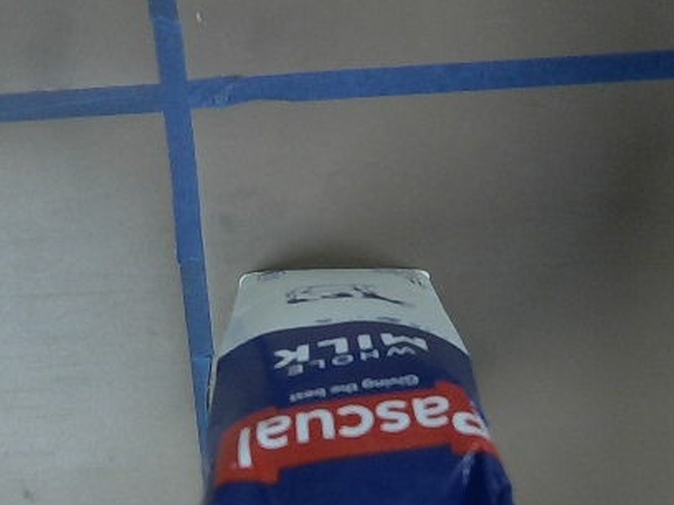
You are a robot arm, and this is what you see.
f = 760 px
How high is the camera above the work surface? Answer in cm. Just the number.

29.7

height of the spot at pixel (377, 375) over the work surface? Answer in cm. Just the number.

14.5

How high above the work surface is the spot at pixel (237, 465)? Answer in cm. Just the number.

16.9

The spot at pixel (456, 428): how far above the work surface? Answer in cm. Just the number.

16.5

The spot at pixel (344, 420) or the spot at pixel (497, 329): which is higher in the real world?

spot at pixel (344, 420)

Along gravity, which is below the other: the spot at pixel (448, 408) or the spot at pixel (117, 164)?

spot at pixel (117, 164)

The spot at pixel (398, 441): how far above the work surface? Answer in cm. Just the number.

16.6

